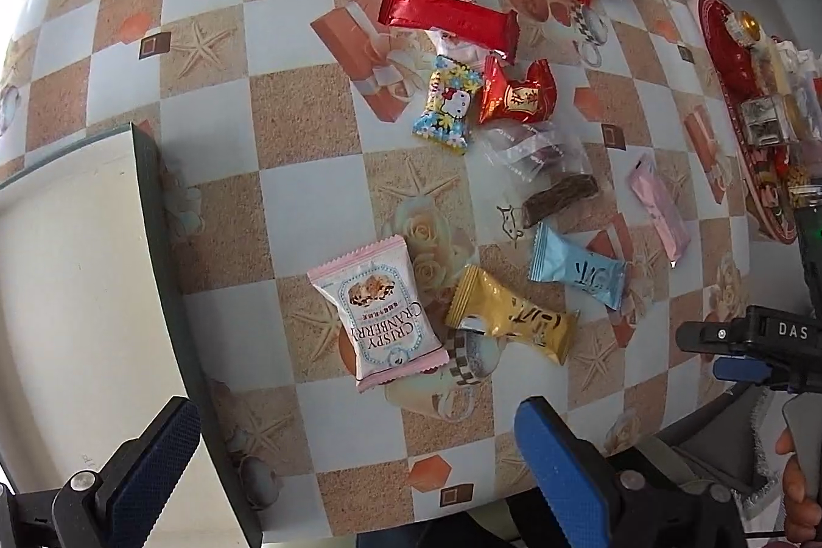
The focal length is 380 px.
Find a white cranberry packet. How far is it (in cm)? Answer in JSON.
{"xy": [386, 310], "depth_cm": 21.2}
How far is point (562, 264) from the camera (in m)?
0.22
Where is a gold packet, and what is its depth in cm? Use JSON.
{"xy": [508, 314], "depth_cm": 22.4}
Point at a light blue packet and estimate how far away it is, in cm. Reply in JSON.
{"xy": [578, 271], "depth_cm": 22.2}
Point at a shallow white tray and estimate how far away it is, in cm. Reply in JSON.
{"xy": [55, 329], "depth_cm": 20.4}
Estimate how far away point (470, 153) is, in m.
0.22
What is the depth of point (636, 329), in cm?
24.9
